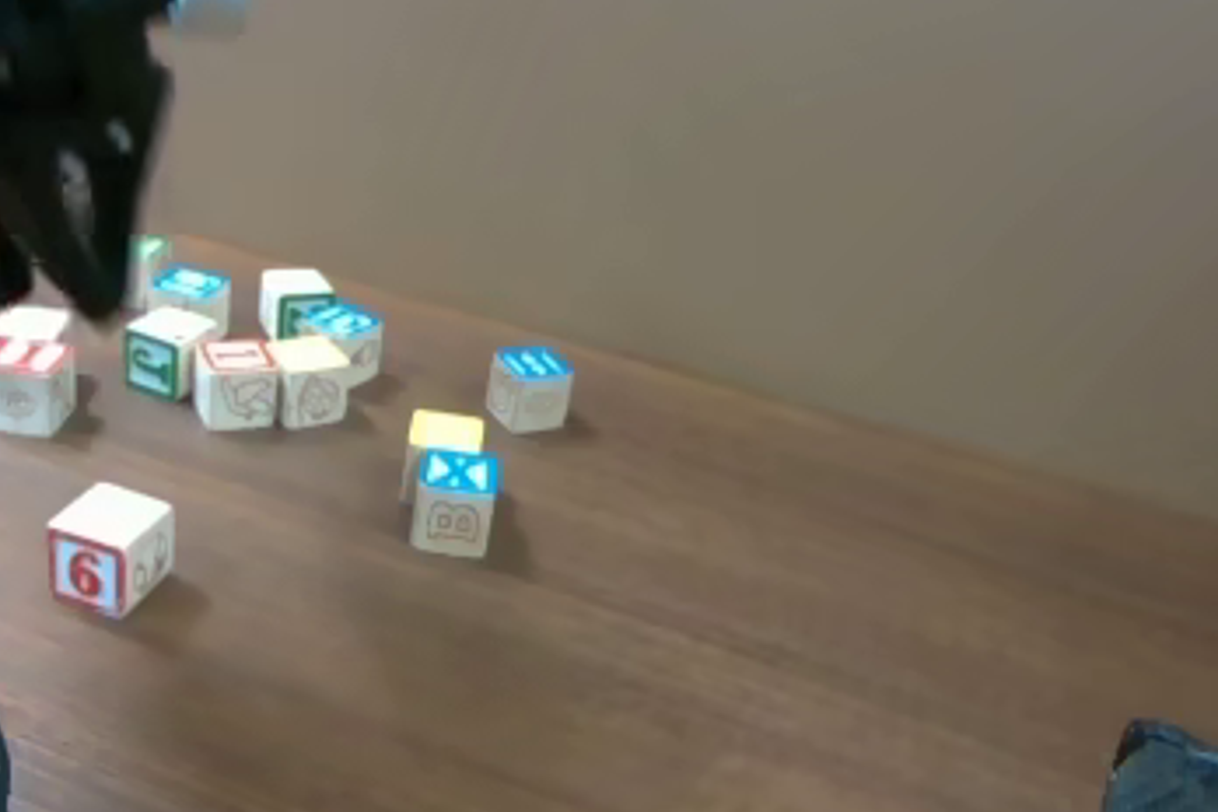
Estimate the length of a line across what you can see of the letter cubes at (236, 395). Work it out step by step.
True size ≈ 4.0 cm
Opposite edges: (236, 341), (236, 432)
Size in the image = 432 − 341 = 91 px
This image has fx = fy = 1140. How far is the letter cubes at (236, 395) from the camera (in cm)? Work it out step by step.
Depth = focal length × true size ÷ size in the image = 1140 × 4.0 ÷ 91 = 50.1 cm
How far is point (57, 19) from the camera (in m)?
0.275
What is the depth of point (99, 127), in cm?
29.3
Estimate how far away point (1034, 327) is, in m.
0.590
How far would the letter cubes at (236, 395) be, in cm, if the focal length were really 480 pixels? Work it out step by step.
Depth = focal length × true size ÷ size in the image = 480 × 4.0 ÷ 91 = 21.1 cm
